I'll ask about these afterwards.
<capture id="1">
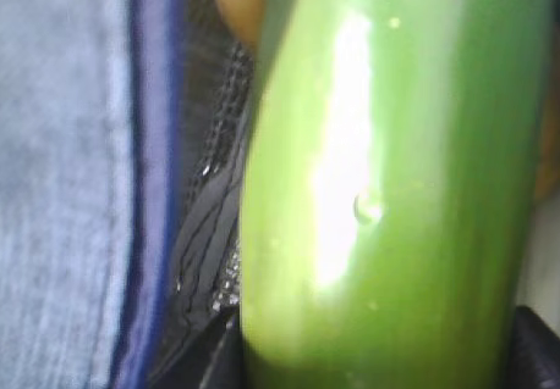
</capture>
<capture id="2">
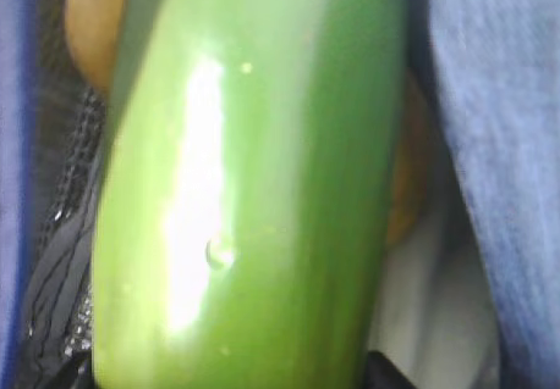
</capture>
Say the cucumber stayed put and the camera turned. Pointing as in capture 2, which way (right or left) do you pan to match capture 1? Left
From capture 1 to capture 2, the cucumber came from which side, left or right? Right
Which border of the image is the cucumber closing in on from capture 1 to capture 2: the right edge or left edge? Left edge
